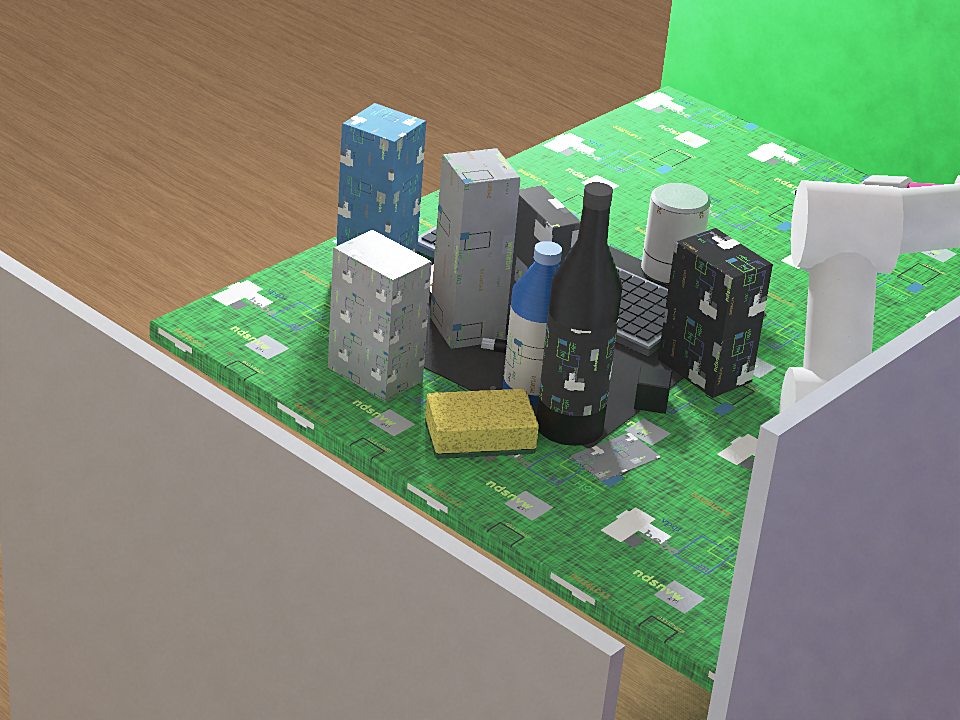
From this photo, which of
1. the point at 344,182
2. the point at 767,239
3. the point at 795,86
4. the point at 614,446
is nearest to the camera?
the point at 614,446

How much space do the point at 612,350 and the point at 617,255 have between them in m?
0.417

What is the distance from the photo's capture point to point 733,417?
2.418m

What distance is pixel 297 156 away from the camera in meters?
4.430

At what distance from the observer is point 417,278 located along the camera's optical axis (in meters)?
2.335

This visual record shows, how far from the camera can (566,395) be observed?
2.310 m

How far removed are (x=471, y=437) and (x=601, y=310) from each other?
199 millimetres

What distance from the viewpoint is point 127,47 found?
479.8cm

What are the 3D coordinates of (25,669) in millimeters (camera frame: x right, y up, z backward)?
(-544, -371, -2553)

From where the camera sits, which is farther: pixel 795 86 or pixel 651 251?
pixel 795 86

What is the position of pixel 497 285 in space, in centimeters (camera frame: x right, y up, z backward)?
(2.0, 8.6, -246.1)

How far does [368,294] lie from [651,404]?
34.5cm

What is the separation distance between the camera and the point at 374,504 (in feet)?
6.415

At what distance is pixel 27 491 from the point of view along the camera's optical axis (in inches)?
94.05

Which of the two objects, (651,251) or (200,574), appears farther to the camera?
(651,251)

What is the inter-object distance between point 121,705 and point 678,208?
883mm

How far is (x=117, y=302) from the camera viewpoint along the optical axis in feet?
12.819
